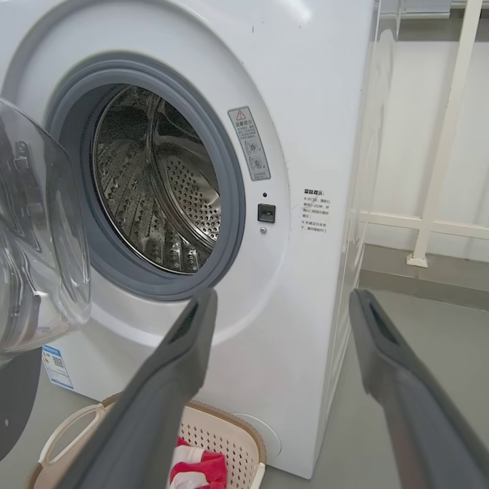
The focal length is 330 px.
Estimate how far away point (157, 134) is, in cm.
72.2
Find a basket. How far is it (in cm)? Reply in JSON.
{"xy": [213, 430], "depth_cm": 50.8}
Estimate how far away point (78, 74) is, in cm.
40.6
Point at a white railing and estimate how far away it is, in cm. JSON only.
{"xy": [427, 225], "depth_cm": 106.7}
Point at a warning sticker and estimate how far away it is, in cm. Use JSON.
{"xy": [240, 114], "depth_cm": 35.8}
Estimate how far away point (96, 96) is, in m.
0.44
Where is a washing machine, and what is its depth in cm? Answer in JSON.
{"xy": [204, 104], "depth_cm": 37.0}
